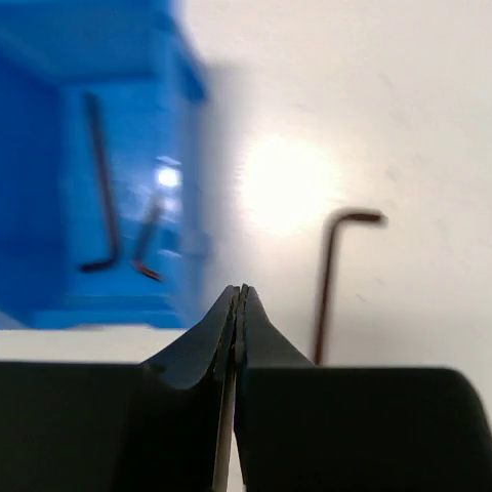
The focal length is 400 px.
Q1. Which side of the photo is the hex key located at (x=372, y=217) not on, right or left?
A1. left

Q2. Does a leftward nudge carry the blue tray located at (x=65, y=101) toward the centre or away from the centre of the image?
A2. away from the centre

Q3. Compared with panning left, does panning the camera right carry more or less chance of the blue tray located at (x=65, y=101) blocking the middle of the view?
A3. less

